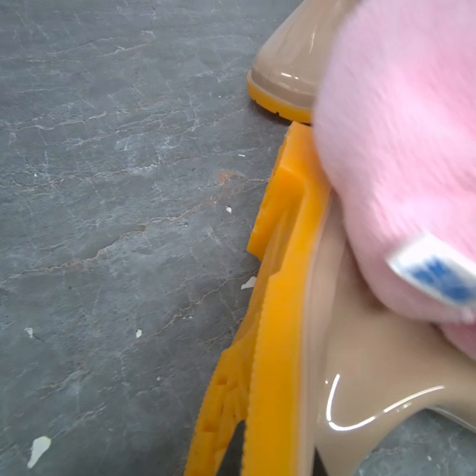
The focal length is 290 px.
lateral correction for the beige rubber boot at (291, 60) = right
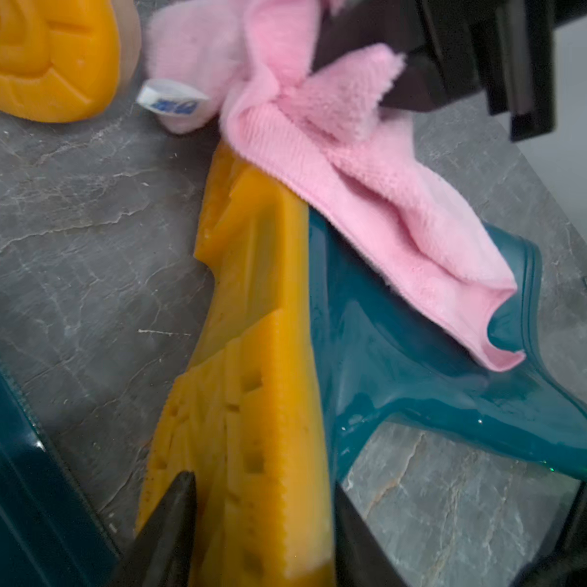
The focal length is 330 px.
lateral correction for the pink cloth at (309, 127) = right
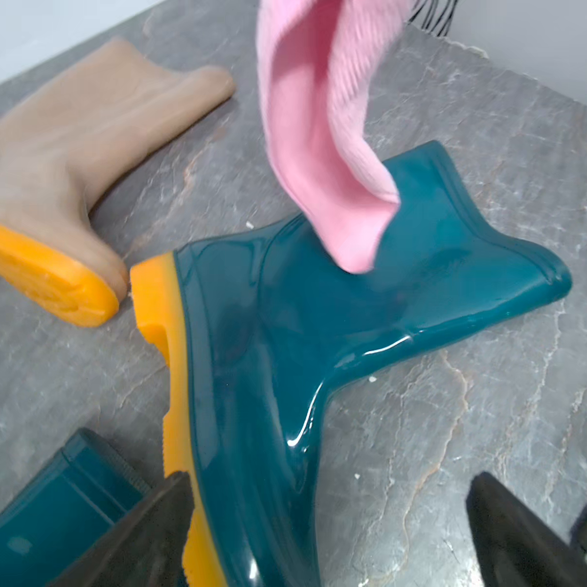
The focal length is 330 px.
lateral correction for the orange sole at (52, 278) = left
